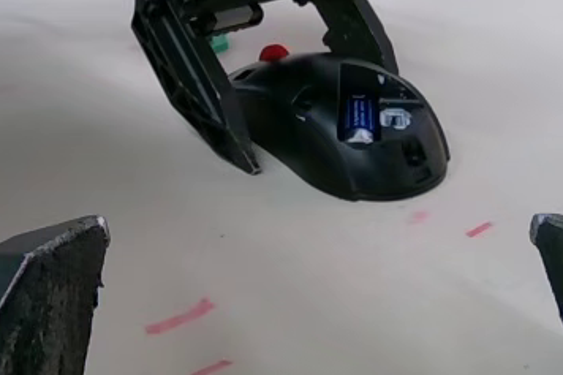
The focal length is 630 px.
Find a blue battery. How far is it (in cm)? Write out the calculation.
Location: (361, 106)
Endpoints: (360, 95), (360, 143)
Apparent size = 143 - 95 = 48 px
Actual size ≈ 1.8 cm
Depth = focal length · actual size / apparent size = 630 · 1.8 / 48 = 23.6 cm
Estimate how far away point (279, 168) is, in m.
0.242
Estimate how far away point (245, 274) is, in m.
0.188
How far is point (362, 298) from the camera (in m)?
0.178
